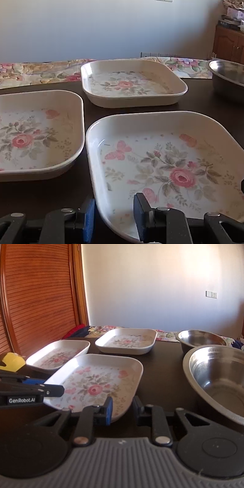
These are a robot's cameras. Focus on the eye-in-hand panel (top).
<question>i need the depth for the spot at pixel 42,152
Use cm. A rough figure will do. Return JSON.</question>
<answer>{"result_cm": 21}</answer>
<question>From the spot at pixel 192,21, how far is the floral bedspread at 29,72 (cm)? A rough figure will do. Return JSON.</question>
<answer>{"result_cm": 160}</answer>
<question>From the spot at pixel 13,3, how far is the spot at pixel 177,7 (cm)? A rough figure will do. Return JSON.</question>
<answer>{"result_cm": 143}</answer>
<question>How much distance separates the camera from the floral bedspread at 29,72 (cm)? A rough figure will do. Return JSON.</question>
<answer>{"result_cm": 112}</answer>
